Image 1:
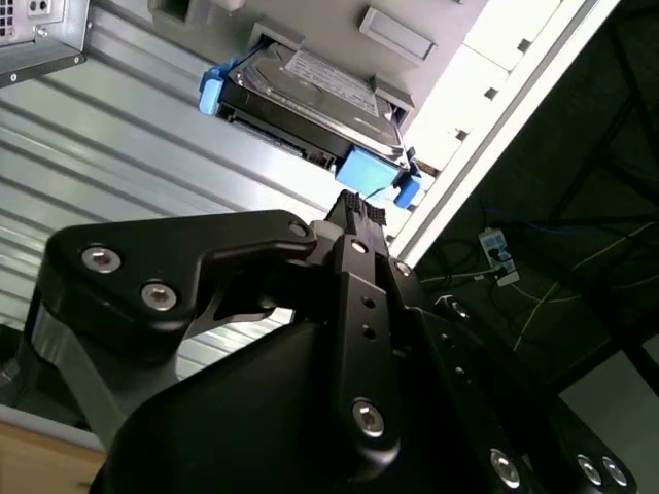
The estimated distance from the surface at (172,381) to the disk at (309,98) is 0.170 meters.
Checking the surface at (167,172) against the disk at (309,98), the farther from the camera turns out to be the surface at (167,172).
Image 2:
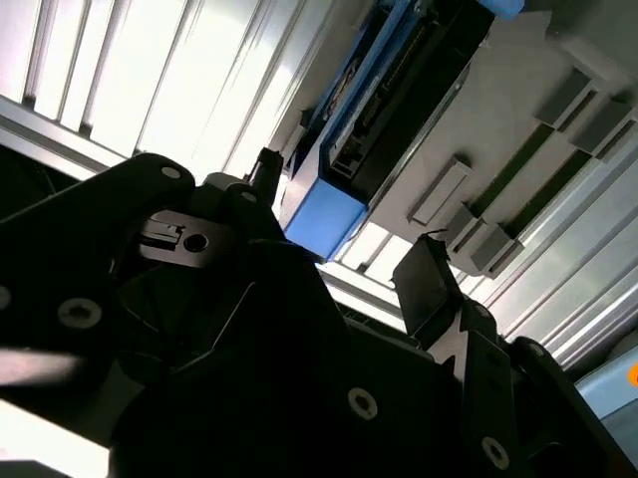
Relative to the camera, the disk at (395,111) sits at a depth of 0.126 meters.
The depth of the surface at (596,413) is 0.371 meters.
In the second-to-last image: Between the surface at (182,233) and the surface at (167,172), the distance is 0.323 meters.
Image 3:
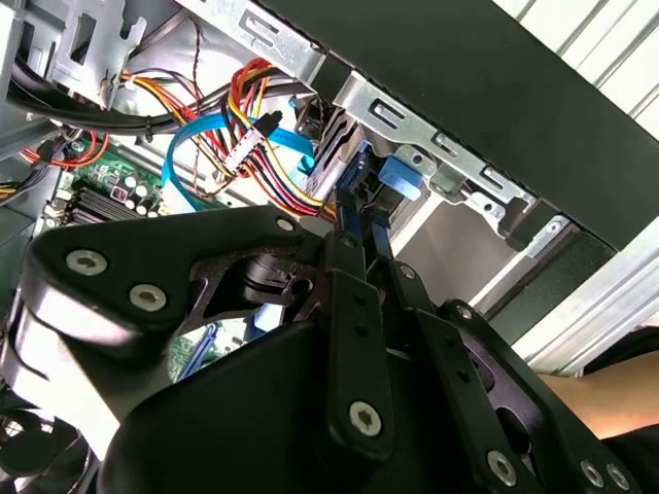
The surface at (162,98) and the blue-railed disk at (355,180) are 0.132 meters apart.
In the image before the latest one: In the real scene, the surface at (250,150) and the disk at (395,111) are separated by 0.182 meters, point to point.
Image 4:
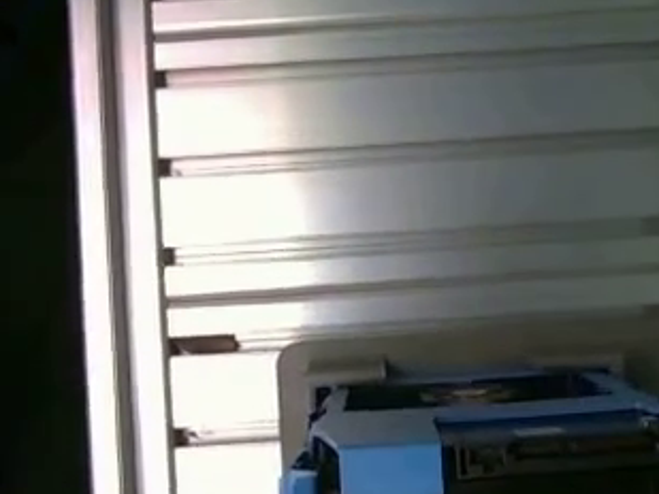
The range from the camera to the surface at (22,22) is 1.219 meters.
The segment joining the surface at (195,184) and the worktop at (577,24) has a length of 0.185 meters.
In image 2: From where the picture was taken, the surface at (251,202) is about 0.109 meters away.
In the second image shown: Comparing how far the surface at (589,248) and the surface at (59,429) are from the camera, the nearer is the surface at (59,429).
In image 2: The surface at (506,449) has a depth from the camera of 0.070 meters.
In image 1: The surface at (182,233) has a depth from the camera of 0.089 meters.
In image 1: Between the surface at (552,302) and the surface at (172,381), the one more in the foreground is the surface at (172,381).
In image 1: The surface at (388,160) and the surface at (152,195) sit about 0.280 meters from each other.
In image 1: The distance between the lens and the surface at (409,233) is 0.406 meters.
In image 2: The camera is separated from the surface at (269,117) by 0.279 meters.
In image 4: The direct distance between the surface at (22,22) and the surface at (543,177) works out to 1.040 meters.
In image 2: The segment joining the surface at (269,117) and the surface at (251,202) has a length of 0.186 meters.
